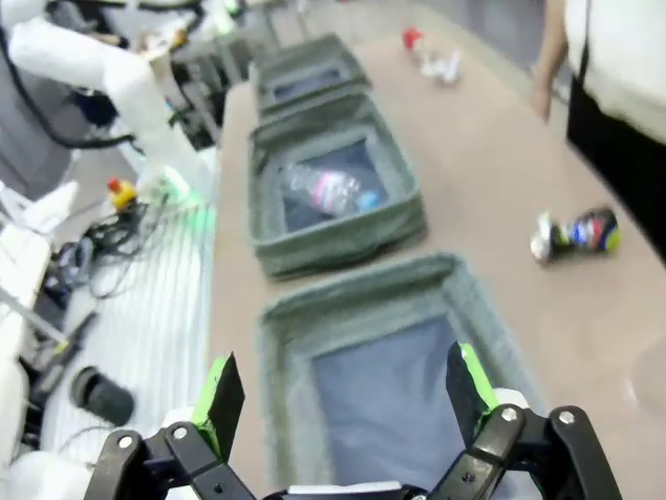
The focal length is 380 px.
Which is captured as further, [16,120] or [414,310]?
[16,120]

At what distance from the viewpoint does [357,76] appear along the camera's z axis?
0.651 m

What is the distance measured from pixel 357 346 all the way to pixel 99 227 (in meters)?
0.889

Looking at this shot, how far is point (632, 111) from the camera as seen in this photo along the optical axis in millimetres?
436

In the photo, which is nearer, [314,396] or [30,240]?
[314,396]

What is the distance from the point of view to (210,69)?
219.8 centimetres

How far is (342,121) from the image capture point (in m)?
0.649

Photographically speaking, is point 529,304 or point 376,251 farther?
point 376,251

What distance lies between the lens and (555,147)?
53.6 centimetres

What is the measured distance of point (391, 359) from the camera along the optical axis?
0.391 metres

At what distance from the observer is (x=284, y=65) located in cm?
86.8

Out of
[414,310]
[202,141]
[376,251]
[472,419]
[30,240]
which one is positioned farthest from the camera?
[202,141]

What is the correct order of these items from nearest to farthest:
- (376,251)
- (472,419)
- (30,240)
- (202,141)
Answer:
(472,419) < (376,251) < (30,240) < (202,141)

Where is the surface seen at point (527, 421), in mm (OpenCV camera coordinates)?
(52, 46, 87)

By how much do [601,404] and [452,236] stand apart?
276mm

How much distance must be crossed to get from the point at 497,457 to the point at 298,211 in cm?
51.6

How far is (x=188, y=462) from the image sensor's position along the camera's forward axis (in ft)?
0.259

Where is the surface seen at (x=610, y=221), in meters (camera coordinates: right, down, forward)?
(0.329, -0.036, 0.372)

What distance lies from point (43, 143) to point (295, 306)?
177.35 inches

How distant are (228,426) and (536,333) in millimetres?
359

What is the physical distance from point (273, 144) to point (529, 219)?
17.06 inches

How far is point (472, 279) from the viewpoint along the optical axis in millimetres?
355

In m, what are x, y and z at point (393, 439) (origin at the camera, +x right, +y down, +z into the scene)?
(0.058, 0.181, 0.336)
